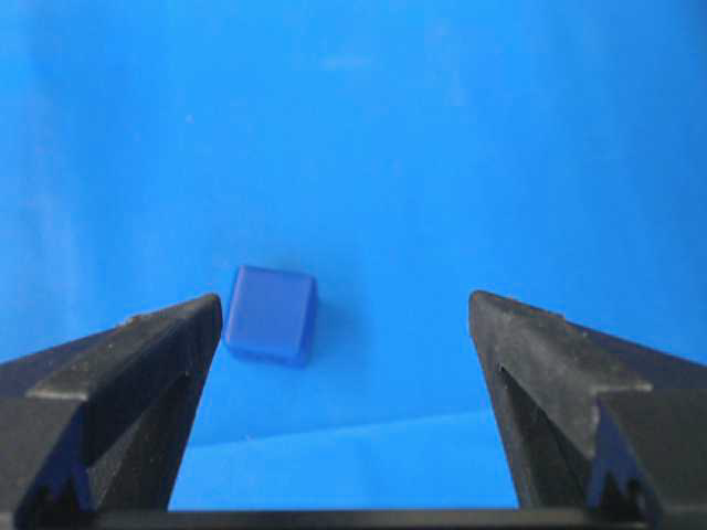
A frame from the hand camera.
Operator: How far back from the lens is pixel (488, 257) in mm? Just the number.
Robot: 403
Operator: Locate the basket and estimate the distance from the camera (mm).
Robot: no basket visible
Operator: What's the distance to the block from the camera position in mm? Just the number.
Robot: 349
Operator: I want to know how far pixel (702, 50) is from the camera. Give it in mm. Just the number.
Robot: 444
